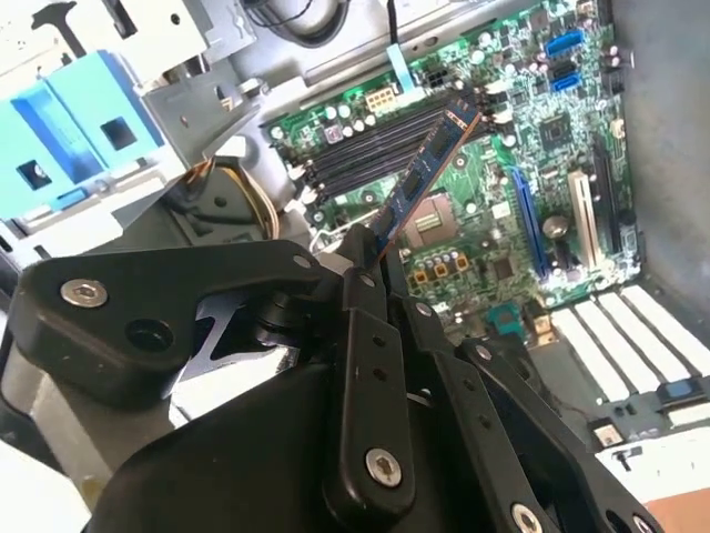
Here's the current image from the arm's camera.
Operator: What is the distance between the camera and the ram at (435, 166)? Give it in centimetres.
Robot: 13.5
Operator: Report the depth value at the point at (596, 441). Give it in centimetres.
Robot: 27.0
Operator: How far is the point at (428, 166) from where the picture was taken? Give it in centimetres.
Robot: 13.7
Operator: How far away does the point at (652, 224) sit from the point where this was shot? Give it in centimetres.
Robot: 34.0
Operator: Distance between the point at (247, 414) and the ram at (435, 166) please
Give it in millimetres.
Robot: 95
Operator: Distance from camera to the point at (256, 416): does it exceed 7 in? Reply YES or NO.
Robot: NO.
